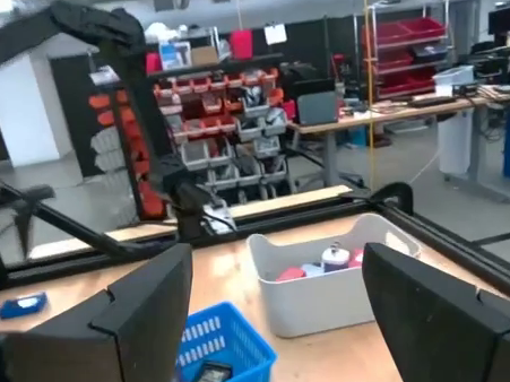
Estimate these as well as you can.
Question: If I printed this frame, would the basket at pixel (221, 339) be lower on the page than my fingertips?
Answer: yes

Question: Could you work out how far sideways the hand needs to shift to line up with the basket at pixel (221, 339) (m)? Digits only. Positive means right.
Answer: -0.034

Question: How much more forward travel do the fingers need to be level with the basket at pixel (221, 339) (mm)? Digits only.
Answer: 234

